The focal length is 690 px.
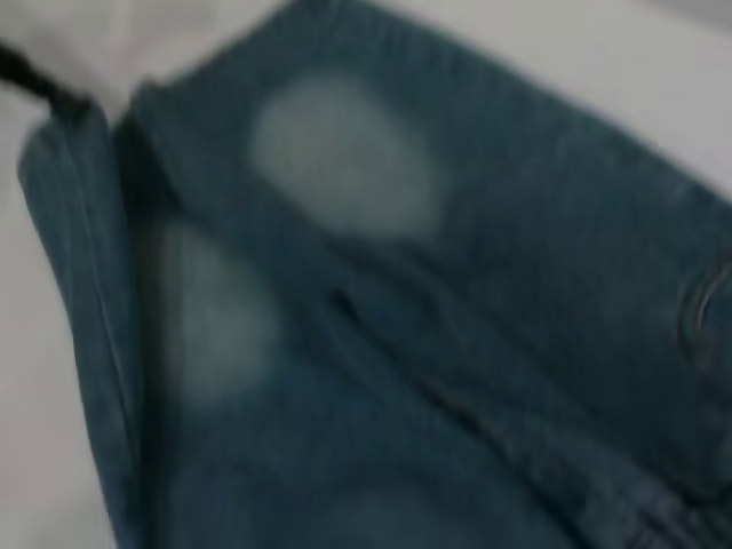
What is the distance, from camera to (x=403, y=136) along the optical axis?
43.7 centimetres

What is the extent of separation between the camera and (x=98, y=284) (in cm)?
40.5

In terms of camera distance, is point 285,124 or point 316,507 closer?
point 316,507

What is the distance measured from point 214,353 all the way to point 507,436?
17.0 centimetres

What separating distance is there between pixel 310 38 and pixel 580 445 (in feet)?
1.158

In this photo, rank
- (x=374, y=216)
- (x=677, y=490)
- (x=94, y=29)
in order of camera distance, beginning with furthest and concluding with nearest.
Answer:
(x=94, y=29), (x=374, y=216), (x=677, y=490)

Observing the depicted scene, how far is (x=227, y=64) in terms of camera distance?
528 millimetres

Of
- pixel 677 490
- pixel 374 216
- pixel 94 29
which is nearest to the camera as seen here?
pixel 677 490

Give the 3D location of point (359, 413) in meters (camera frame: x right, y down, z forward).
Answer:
(-0.007, 0.069, 0.350)

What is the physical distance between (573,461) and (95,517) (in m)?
0.243

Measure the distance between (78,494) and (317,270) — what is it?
0.174 m

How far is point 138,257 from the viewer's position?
0.440 m

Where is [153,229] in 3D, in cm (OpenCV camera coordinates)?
(-14.2, -3.0, 44.8)

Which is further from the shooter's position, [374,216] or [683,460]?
[374,216]

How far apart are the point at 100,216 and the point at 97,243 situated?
0.018m

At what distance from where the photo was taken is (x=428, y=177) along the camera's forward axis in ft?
1.359

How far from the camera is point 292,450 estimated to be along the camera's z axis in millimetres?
350

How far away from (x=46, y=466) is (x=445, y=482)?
0.225 meters

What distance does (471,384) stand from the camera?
338 mm

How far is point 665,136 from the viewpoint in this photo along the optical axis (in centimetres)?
39.1

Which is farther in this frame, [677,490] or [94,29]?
[94,29]

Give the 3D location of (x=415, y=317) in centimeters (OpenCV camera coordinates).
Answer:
(2.2, 2.2, 36.3)

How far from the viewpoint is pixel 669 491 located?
29.0cm
